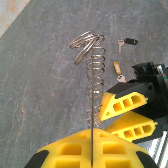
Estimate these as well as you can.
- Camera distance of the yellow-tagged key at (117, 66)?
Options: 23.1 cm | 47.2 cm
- 47.2 cm
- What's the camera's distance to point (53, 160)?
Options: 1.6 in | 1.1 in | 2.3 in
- 2.3 in
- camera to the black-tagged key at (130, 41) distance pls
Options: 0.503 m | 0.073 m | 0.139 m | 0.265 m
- 0.503 m
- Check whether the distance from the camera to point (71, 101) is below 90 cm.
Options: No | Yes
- Yes
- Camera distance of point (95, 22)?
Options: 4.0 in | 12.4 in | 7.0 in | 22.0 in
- 22.0 in
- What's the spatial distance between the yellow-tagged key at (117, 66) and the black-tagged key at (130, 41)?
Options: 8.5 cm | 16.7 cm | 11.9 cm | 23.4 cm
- 11.9 cm
